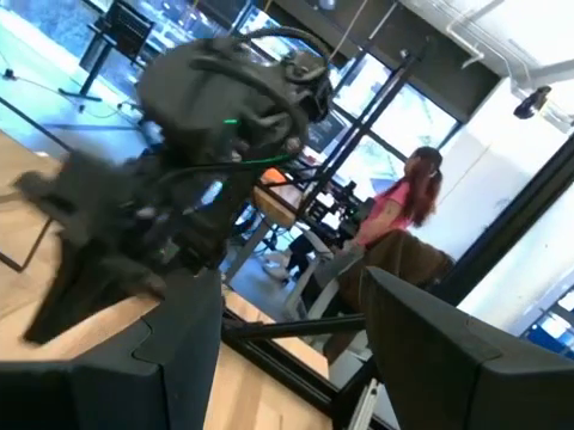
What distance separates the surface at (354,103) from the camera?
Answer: 4.178 meters
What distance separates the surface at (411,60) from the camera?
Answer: 2.077 meters
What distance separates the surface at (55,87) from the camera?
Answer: 3.815 meters
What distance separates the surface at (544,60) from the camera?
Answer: 3.710 meters
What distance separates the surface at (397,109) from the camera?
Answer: 4.315 meters
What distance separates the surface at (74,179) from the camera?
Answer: 0.224 meters
